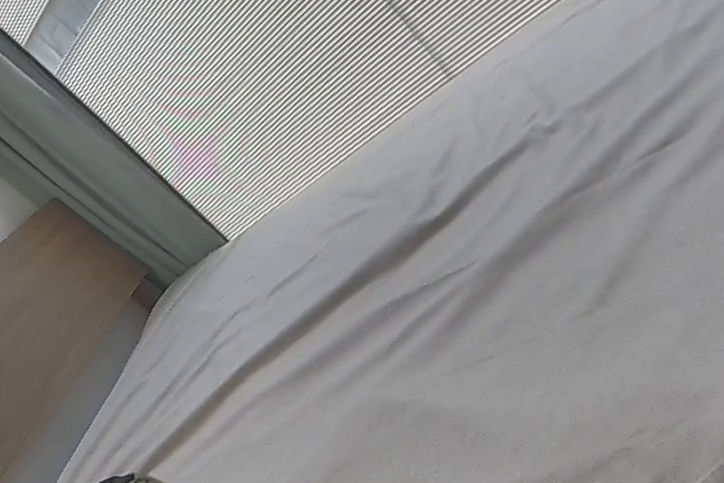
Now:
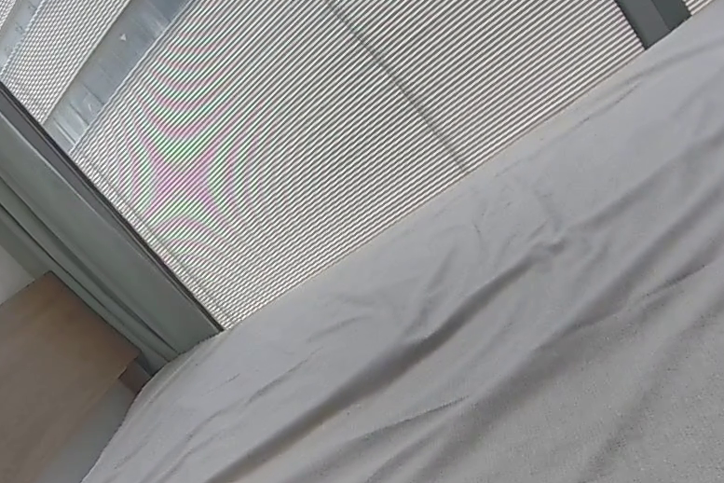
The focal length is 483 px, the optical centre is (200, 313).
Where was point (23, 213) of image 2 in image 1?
[23, 143]
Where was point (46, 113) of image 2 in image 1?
[35, 41]
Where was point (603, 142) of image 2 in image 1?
[590, 35]
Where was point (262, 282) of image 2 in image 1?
[263, 193]
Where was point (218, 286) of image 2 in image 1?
[220, 199]
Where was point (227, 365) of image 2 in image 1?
[241, 269]
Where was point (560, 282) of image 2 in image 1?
[556, 158]
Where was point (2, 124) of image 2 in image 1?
out of view
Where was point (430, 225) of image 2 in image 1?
[428, 120]
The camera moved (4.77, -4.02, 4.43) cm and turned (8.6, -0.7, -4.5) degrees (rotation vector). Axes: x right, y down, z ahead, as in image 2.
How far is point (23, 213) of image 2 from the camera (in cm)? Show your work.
In image 1: (23, 143)
Lens distortion: too large to triangulate
Depth ≈ 137.6 cm
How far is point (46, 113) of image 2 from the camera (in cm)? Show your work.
In image 1: (35, 41)
Lens distortion: too large to triangulate
Depth ≈ 139.5 cm
